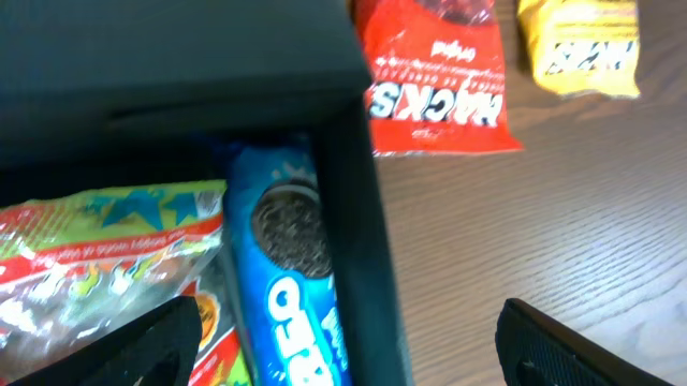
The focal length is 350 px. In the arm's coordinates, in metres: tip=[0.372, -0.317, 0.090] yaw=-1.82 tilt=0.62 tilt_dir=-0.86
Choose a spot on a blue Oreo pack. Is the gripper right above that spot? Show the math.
Blue Oreo pack: pixel (273, 210)
Going straight down, the gripper lands at: (294, 278)
Offset right in the image ≈ -0.009 m
Offset up in the image ≈ 0.029 m
Image right, in the arm's axes = (cos(yaw), sin(yaw)) = (cos(-1.82), sin(-1.82)) = (-0.247, -0.969)
Image up, in the arm's axes = (-sin(yaw), cos(yaw)) = (0.969, -0.247)
Move = offset right * image right + offset up * image up = -0.009 * (-0.247, -0.969) + 0.029 * (0.969, -0.247) = (0.030, 0.002) m
Target = tip + move = (0.372, -0.317) + (0.030, 0.002) = (0.402, -0.315) m
Length of the move = sqrt(0.030^2 + 0.002^2) = 0.030 m
Lined up (within 0.02 m)? 0.030 >= 0.02, so no
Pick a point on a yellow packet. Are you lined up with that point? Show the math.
Yellow packet: pixel (581, 31)
Going straight down, the gripper lands at: (294, 278)
Offset right in the image ≈ 0.195 m
Offset up in the image ≈ 0.150 m
Image right, in the arm's axes = (cos(yaw), sin(yaw)) = (cos(-1.82), sin(-1.82)) = (-0.247, -0.969)
Image up, in the arm's axes = (-sin(yaw), cos(yaw)) = (0.969, -0.247)
Move = offset right * image right + offset up * image up = 0.195 * (-0.247, -0.969) + 0.150 * (0.969, -0.247) = (0.097, -0.226) m
Target = tip + move = (0.372, -0.317) + (0.097, -0.226) = (0.469, -0.543) m
Length of the move = sqrt(0.097^2 + (-0.226)^2) = 0.246 m
Lined up (within 0.02 m)? 0.246 >= 0.02, so no
